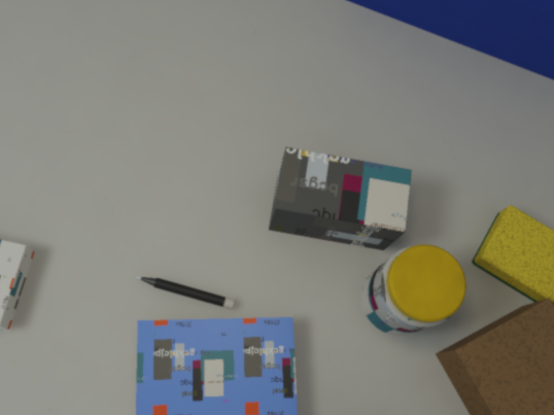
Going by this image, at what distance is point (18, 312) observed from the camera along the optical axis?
59.2cm

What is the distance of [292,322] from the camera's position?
0.590m

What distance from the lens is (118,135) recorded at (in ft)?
2.168

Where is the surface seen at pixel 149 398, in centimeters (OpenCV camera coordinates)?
(-11.9, 17.9, 55.4)

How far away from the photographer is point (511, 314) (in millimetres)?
621

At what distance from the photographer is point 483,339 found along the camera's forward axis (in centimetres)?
57.6

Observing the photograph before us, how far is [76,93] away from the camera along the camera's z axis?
26.41 inches

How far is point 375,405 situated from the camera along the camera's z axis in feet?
1.970

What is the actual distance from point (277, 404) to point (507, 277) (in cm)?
27.5

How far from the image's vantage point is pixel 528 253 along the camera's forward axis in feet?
2.086

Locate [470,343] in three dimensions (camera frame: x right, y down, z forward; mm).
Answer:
(183, 129, 573)

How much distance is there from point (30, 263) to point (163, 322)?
15.5 cm
